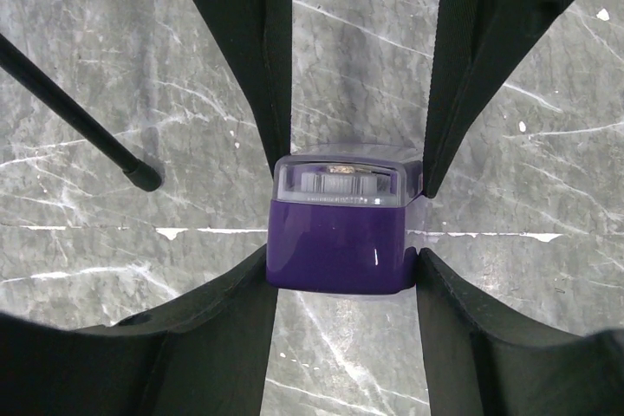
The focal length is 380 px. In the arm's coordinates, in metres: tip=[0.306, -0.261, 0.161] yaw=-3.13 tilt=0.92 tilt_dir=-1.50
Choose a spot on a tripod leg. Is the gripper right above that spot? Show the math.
Tripod leg: at (19, 61)
Where the gripper would land: (351, 254)
Gap right in the picture ≈ -0.188 m
Gap up in the picture ≈ 0.097 m
Picture right, in the arm's axes = (cos(yaw), sin(yaw)) = (cos(-3.13), sin(-3.13)) = (-1.000, -0.012)
Picture up, in the arm's axes = (-sin(yaw), cos(yaw)) = (0.012, -1.000)
Move = gap right × picture right + gap up × picture up = -0.188 × (-1.000, -0.012) + 0.097 × (0.012, -1.000) = (0.189, -0.095) m
New position = tip + move = (0.306, -0.261) + (0.189, -0.095) = (0.495, -0.356) m
Length of the move = √(0.189² + (-0.095)²) = 0.212 m
Lined up (within 0.02 m)? 0.212 ≥ 0.02, so no
